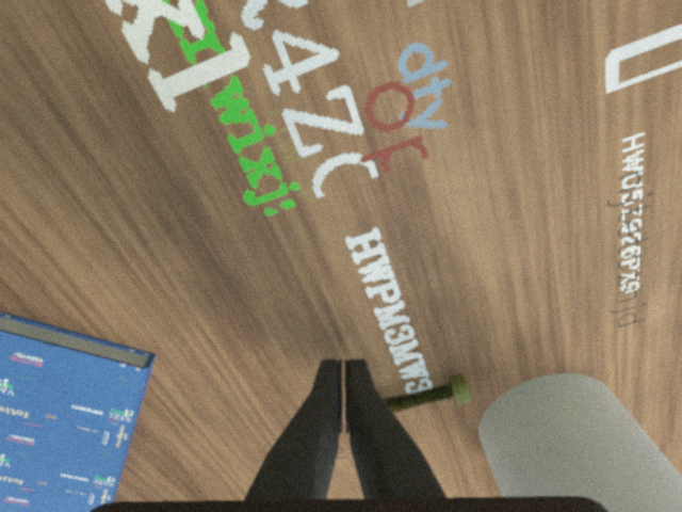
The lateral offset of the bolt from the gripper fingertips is 3.9 cm to the right.
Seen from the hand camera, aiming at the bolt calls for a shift down.
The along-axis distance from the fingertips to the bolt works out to 1.3 cm.
